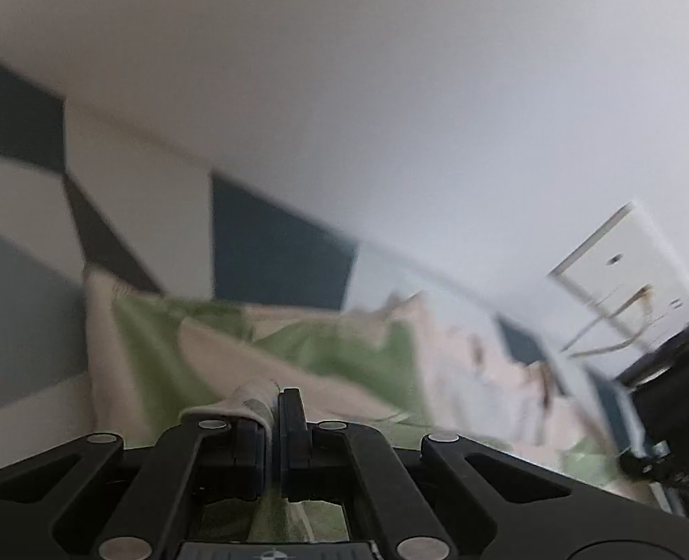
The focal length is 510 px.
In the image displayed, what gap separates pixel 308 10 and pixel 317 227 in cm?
13.7

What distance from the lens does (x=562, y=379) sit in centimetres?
45.9

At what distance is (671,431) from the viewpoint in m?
0.57

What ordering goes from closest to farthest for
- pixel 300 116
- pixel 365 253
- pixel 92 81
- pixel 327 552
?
pixel 327 552
pixel 92 81
pixel 300 116
pixel 365 253

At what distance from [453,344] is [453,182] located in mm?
109

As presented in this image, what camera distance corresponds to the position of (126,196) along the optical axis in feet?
0.74

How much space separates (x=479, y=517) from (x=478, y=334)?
1.058 feet

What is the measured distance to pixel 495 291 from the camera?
42.6 centimetres

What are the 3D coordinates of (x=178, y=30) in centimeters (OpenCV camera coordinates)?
(-8.2, -13.0, 22.9)

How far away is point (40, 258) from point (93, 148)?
0.269ft

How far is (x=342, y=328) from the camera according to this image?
24.2cm

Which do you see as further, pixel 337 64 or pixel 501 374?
pixel 501 374

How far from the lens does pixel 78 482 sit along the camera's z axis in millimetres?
70

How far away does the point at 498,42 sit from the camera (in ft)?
0.88

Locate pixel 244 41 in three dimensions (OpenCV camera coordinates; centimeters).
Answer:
(-4.9, -12.5, 24.2)

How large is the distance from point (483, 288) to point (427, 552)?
37.5 cm

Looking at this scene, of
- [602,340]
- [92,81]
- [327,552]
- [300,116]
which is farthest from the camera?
[602,340]

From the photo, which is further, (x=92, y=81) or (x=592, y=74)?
(x=592, y=74)

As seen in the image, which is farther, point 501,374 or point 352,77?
point 501,374

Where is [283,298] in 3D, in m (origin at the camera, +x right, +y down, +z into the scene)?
(-0.031, 0.009, 0.255)

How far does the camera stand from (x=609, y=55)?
0.28 meters

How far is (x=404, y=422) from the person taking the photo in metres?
0.23

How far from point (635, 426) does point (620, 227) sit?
1.008 feet
